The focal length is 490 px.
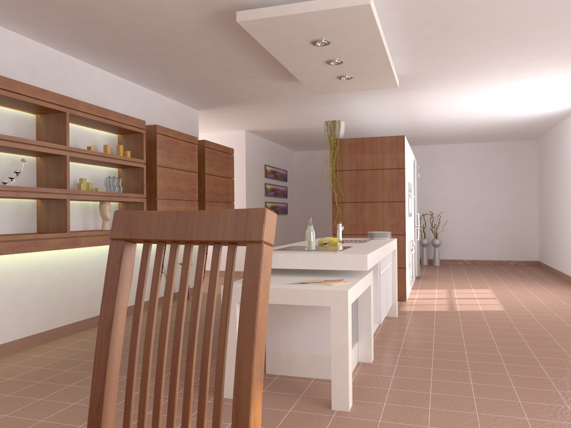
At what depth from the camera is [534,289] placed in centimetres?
677

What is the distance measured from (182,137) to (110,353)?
4943 mm

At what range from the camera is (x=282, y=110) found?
6.80 meters

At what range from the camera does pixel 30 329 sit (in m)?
3.99

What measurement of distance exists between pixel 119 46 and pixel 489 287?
5.70 meters

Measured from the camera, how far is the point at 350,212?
615 cm

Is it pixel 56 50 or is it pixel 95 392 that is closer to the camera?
pixel 95 392

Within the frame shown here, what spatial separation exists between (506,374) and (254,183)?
615cm

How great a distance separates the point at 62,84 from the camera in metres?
4.35

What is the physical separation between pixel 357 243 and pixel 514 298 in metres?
2.87

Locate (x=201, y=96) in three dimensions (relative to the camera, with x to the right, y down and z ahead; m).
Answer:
(-1.01, -1.42, 5.97)

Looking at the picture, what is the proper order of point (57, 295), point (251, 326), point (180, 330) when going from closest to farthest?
point (251, 326)
point (180, 330)
point (57, 295)

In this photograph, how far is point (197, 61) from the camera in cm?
462

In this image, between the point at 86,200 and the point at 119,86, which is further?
the point at 119,86

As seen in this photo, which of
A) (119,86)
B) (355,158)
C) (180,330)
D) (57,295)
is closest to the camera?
(180,330)

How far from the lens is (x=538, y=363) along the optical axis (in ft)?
11.3

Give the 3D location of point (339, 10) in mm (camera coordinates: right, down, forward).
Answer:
(345, -1305, 3174)

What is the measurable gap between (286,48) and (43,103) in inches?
74.0

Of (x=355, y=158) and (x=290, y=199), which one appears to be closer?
(x=355, y=158)

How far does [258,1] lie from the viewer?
334cm

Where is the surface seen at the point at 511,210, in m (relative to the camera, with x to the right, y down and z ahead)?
(4.53, -0.06, 9.92)

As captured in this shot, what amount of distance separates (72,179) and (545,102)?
581 cm

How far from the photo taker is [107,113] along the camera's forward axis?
14.3 ft
